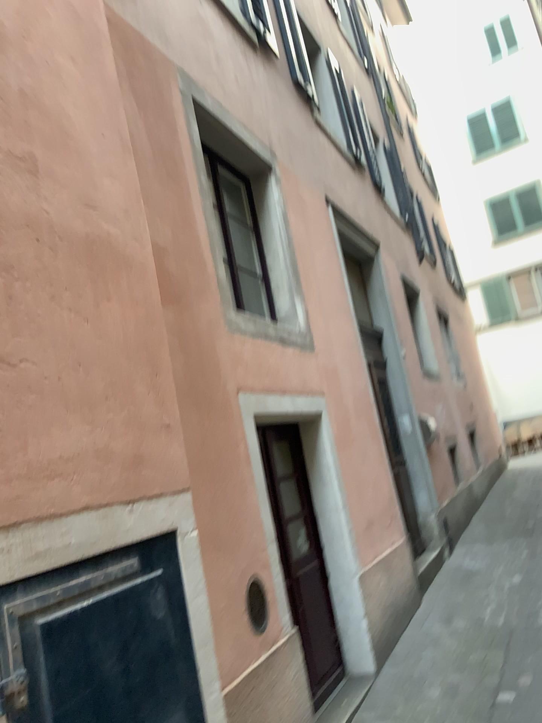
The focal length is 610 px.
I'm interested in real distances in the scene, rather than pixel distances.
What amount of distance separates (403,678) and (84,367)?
2.94 meters

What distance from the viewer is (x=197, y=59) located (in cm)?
362

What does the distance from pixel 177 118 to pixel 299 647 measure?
2703 mm

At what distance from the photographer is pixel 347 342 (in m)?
4.89

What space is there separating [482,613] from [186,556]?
3174 millimetres

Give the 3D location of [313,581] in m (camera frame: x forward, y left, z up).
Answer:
(3.79, -0.26, -1.39)

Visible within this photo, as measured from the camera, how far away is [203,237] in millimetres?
3061

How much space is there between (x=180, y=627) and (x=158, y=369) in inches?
33.5

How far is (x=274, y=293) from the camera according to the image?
4117 mm

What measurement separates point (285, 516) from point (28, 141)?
8.76 feet

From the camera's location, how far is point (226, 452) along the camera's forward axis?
2.73 meters

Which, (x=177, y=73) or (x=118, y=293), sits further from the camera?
(x=177, y=73)

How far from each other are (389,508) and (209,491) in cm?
273

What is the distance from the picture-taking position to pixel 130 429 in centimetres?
194

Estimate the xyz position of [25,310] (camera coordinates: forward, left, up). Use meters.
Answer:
(1.65, 0.67, 0.13)

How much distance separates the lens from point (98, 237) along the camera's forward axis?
2.04m

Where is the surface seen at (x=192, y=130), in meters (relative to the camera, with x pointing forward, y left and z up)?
(3.28, 0.43, 1.24)

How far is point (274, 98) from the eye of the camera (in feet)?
16.0

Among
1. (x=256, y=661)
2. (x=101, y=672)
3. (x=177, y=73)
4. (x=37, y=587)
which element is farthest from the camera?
(x=177, y=73)

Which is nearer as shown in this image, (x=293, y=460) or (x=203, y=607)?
(x=203, y=607)

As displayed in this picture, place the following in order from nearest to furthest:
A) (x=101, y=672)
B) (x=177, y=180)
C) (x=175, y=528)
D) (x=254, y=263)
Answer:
(x=101, y=672) → (x=175, y=528) → (x=177, y=180) → (x=254, y=263)

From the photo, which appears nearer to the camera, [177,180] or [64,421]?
[64,421]

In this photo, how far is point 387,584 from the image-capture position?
4.28m
